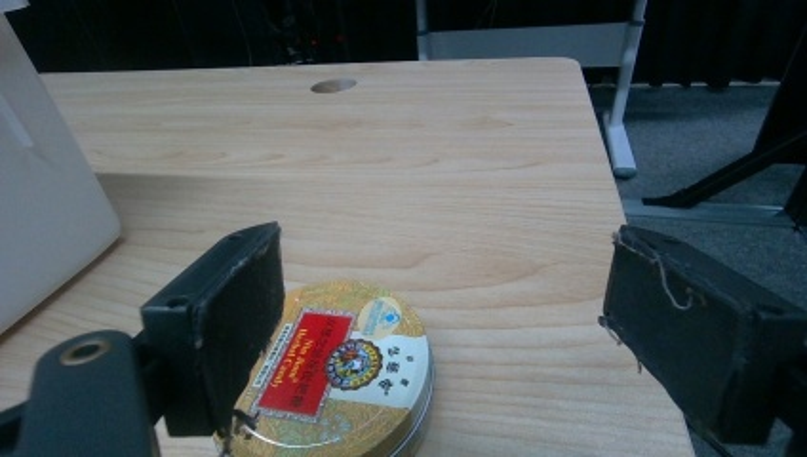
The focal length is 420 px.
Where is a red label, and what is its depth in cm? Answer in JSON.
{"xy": [297, 383], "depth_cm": 12.5}
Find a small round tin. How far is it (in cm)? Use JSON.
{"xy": [334, 400], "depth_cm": 11.9}
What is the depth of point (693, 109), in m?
1.716
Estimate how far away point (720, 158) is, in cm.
138.8
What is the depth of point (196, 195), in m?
0.274
